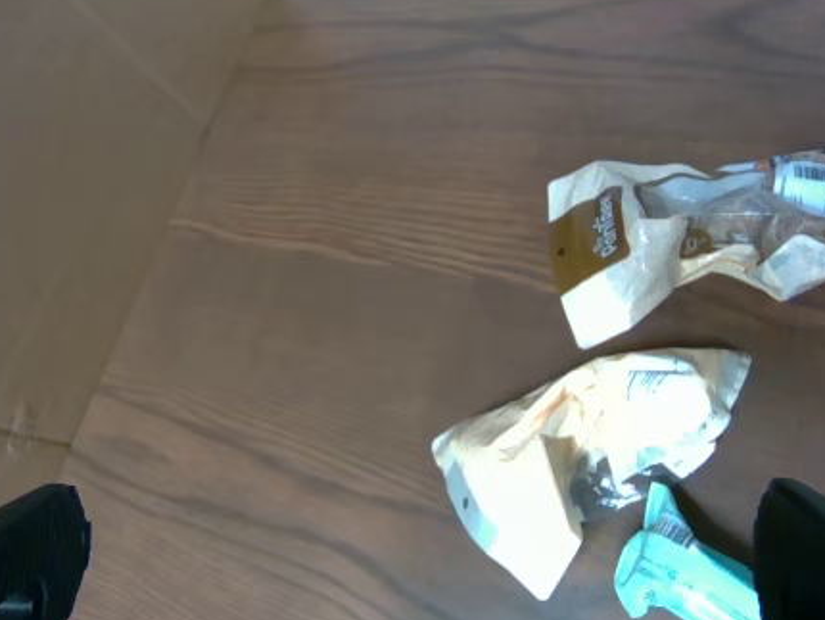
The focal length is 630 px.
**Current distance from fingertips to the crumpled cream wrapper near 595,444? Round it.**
35 centimetres.

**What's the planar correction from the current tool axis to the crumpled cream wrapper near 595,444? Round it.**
Right by 14 centimetres, down by 19 centimetres.

